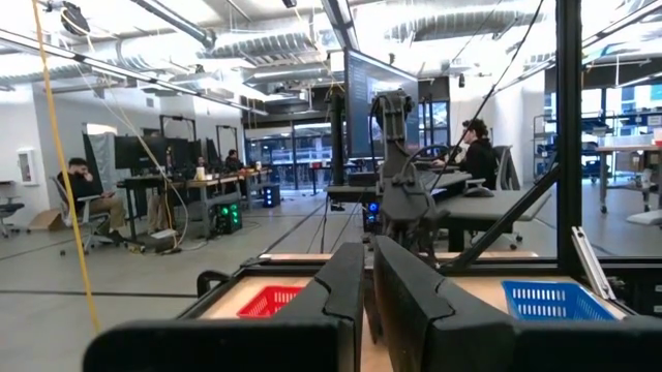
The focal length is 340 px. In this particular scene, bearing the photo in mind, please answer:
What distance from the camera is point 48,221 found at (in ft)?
15.754

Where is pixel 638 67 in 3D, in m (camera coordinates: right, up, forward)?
(3.999, 1.602, 4.351)

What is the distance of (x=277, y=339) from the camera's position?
36 millimetres

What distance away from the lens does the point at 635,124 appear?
14.486ft

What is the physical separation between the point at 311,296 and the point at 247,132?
5.445 m

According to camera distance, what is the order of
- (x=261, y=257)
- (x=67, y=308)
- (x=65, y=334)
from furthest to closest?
(x=67, y=308)
(x=65, y=334)
(x=261, y=257)

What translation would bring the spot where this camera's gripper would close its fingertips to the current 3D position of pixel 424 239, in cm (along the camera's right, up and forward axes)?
(12.4, -5.4, 38.7)

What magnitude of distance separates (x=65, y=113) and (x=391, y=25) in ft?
14.802

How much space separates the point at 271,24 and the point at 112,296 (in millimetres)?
3237

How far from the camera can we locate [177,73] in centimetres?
471.6

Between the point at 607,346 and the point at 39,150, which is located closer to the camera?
the point at 607,346

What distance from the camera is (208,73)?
4.728m

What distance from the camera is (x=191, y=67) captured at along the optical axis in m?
4.592

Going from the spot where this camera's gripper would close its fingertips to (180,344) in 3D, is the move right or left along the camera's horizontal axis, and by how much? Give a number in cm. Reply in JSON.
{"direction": "left", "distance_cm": 2.7}

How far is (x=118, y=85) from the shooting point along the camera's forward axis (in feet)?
15.288

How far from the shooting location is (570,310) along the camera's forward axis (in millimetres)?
524

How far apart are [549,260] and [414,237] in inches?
18.11

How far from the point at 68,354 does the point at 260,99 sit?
414.0cm

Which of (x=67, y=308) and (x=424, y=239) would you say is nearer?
(x=424, y=239)

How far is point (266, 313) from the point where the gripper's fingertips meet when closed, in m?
0.522

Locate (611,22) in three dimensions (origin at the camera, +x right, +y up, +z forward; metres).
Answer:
(3.101, 1.870, 3.700)

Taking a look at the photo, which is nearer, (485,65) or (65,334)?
(65,334)

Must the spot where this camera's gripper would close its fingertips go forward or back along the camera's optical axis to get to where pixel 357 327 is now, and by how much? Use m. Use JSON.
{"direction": "back", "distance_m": 0.045}

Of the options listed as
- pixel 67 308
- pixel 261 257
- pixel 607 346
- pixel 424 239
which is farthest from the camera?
pixel 67 308

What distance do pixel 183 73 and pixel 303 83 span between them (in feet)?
5.665

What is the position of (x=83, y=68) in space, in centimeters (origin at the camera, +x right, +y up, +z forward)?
(-322.4, 155.8, 426.0)

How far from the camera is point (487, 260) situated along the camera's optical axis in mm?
778
